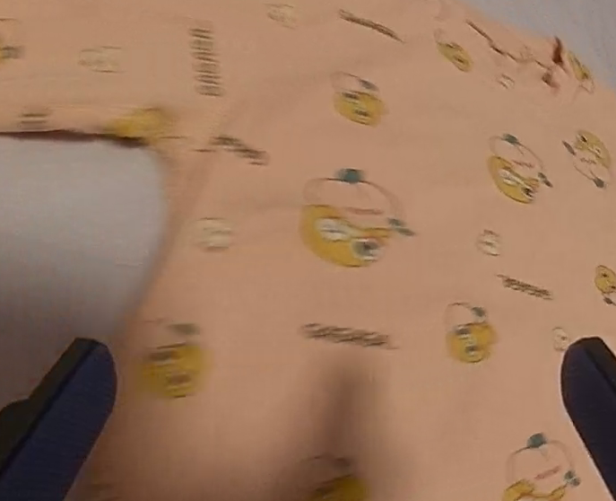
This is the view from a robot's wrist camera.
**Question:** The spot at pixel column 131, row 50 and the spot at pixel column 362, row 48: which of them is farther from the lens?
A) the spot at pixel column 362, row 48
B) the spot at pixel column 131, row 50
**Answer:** A

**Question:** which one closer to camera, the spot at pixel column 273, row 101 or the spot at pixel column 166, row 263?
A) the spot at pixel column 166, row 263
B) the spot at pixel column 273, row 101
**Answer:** A

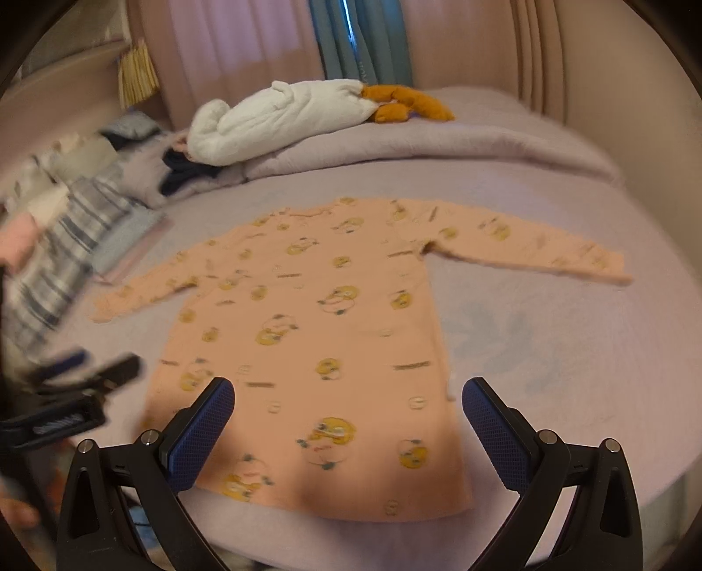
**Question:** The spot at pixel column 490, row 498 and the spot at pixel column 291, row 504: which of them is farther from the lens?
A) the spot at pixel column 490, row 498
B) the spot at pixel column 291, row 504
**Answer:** B

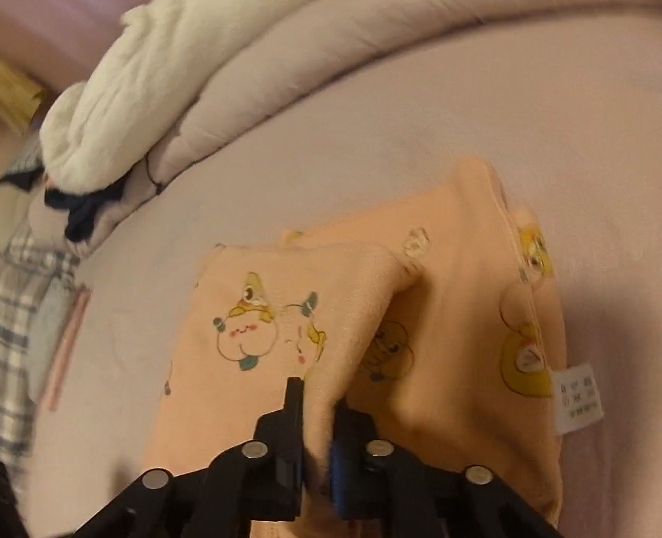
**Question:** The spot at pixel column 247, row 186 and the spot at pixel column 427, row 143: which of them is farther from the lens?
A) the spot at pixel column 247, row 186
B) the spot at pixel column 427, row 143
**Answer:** A

